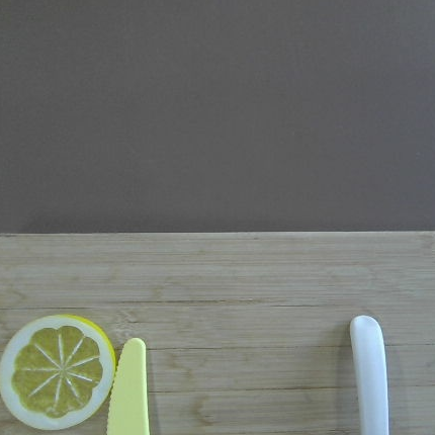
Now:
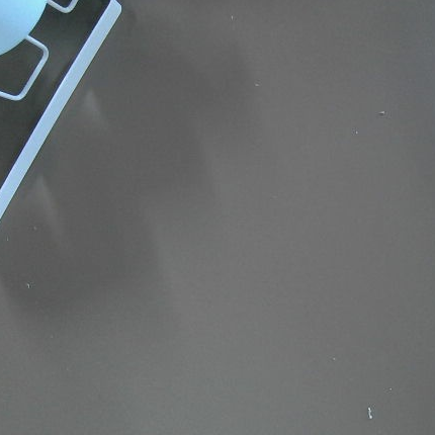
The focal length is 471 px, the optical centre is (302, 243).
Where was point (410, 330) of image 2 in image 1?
out of view
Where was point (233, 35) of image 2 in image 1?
out of view
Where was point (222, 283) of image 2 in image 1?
out of view
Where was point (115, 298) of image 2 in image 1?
out of view
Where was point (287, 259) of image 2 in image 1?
out of view
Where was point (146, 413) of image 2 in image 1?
out of view
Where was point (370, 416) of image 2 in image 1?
out of view
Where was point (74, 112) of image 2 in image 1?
out of view
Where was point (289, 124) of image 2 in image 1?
out of view
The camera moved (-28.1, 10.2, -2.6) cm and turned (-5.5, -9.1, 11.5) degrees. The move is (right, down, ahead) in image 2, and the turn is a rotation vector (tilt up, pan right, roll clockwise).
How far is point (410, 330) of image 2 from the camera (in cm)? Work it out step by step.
Match in image 1: out of view, so can't triangulate
Estimated depth ≈ 32.1 cm
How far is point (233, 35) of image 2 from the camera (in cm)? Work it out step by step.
Match in image 1: out of view, so can't triangulate
Estimated depth ≈ 33.8 cm
